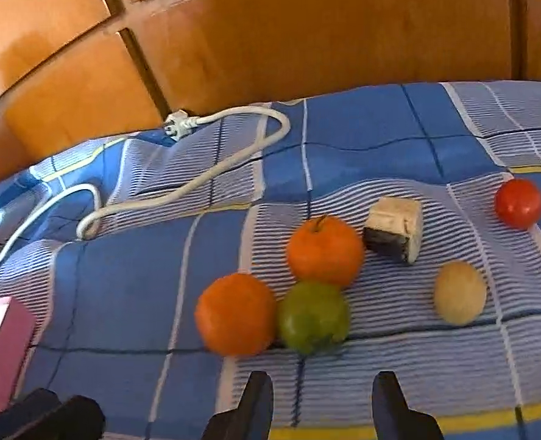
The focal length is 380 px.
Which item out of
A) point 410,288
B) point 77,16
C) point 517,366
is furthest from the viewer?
point 77,16

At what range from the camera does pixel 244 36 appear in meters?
0.342

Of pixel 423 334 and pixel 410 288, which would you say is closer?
pixel 423 334

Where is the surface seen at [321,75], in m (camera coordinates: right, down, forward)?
(0.047, -0.148, 0.359)

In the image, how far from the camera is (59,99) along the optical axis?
0.396m

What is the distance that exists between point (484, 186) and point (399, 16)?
0.205 meters

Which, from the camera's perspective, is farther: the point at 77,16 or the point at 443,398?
the point at 77,16

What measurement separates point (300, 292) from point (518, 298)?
0.103 meters

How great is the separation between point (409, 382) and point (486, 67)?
33.8 cm

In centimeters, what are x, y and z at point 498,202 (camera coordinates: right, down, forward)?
(12.3, -1.4, 17.8)

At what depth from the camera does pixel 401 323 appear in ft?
0.523

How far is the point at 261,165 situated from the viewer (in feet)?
0.916

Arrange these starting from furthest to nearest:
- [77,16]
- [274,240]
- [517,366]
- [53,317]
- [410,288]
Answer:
[77,16], [53,317], [274,240], [410,288], [517,366]

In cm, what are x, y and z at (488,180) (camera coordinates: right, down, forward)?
(13.5, -2.9, 20.6)

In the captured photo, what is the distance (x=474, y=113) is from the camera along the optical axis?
0.266m

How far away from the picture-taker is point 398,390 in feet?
0.311

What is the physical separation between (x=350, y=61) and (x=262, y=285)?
268 millimetres

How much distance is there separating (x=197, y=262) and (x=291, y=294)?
0.085 m

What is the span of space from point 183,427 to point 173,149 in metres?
0.273

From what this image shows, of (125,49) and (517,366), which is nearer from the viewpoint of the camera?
(517,366)

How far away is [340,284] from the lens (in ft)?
0.571

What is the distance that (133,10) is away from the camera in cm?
33.1

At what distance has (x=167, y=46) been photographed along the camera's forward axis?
0.355m
